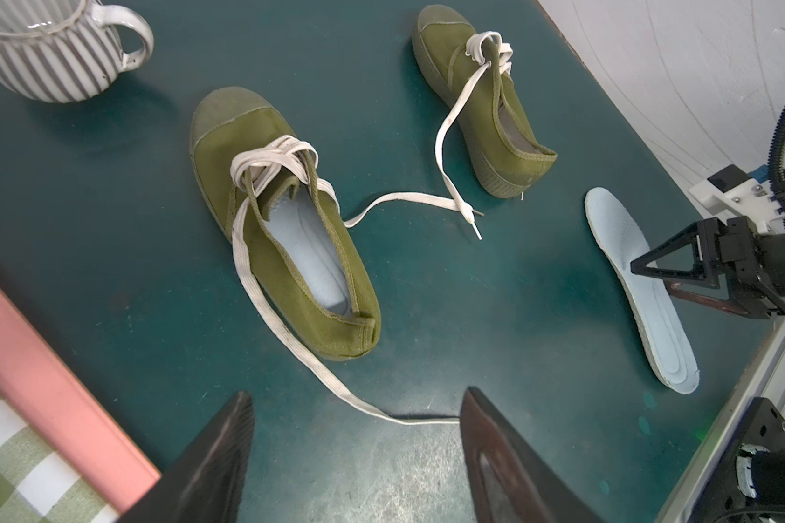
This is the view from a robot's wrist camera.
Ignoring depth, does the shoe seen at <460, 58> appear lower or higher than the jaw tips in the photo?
higher
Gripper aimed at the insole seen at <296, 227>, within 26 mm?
no
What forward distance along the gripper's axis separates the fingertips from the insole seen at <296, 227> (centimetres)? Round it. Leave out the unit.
20
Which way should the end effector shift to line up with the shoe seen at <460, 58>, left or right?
right
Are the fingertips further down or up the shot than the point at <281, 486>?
up
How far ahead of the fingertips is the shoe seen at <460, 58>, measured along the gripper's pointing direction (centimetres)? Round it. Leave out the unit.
35
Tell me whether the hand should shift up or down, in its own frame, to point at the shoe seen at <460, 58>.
up
